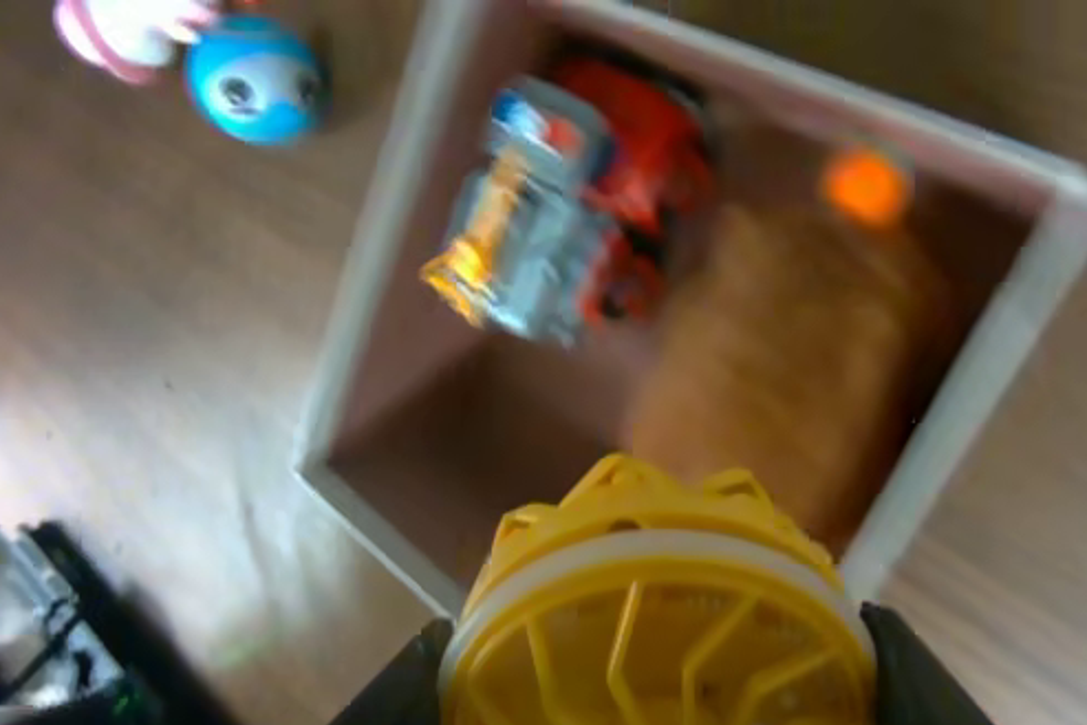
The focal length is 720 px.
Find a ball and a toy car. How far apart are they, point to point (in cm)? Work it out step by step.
Ball: pixel (252, 67), depth ≈ 34.3 cm
Toy car: pixel (580, 190), depth ≈ 23.9 cm
Gap in the image plane ≈ 18.8 cm
Depth gap = 34.3 − 23.9 = 10.4 cm
Distance = √(gap in the image plane² + depth gap²) = √(18.8² + 10.4²) = 21.5 cm
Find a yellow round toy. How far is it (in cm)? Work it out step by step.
Location: (660, 657)
Edge pixels: (457, 624), (863, 624)
Apparent span = 863 − 457 = 406 px
Real span ≈ 4.3 cm
Depth = focal length × real span ÷ apparent span = 720 × 4.3 ÷ 406 = 7.6 cm
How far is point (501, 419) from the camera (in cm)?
33.6
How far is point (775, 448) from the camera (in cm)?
19.2
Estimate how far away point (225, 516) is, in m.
0.453
